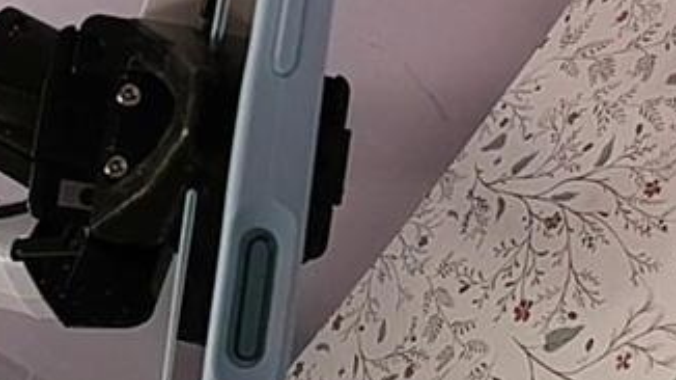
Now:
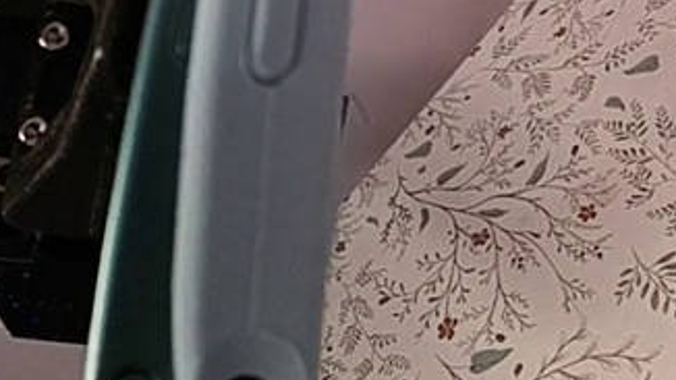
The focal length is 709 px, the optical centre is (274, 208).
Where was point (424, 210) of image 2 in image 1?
[500, 200]
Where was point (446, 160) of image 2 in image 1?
[520, 150]
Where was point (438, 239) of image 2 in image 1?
[514, 226]
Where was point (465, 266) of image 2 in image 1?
[539, 250]
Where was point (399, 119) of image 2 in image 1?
[475, 114]
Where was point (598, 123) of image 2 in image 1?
[660, 101]
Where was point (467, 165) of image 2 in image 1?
[539, 152]
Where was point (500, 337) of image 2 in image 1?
[572, 315]
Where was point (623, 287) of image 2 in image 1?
out of view
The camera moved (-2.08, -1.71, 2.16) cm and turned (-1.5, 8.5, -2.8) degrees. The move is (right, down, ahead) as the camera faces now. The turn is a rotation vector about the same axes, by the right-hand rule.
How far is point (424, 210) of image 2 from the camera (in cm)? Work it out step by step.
In image 1: (500, 200)
Lens distortion: too large to triangulate
Depth ≈ 58.7 cm
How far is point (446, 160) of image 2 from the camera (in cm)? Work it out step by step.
In image 1: (520, 150)
Lens distortion: too large to triangulate
Depth ≈ 60.4 cm
